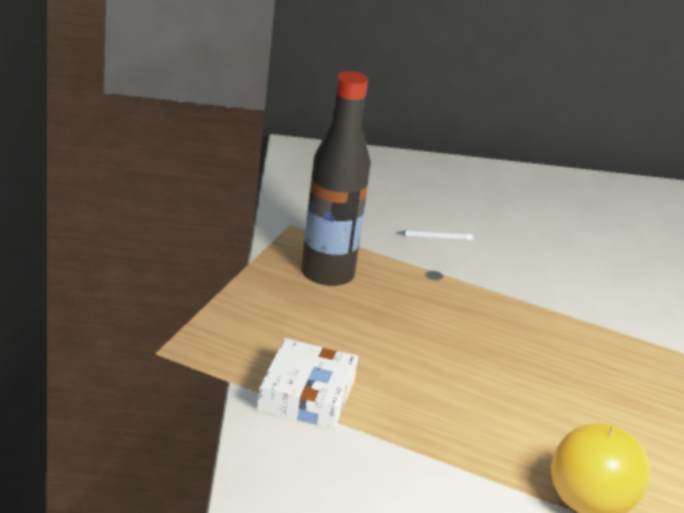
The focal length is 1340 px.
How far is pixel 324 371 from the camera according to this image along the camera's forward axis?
4.127ft

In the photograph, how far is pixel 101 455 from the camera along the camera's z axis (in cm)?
232.8

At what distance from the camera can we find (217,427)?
95.71 inches

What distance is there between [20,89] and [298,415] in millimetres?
588

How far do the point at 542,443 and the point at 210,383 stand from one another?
1364mm

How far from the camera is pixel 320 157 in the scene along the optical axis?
137.7cm

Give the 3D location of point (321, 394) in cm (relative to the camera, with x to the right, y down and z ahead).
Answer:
(-1.9, 12.6, 122.7)

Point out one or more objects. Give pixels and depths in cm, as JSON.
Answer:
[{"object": "box", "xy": [308, 383], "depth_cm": 123.9}, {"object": "bottle", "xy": [337, 190], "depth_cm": 137.9}, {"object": "pen", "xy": [437, 235], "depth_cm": 154.9}]

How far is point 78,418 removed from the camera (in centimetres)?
240.7

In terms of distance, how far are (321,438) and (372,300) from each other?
0.799 feet

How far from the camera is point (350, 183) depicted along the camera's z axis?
1.376m

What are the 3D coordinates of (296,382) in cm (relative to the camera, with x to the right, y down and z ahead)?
(-4.2, 11.6, 123.8)

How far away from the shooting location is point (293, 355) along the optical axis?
127.4cm

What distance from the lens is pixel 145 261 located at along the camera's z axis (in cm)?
288.2

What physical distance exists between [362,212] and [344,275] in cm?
7.5
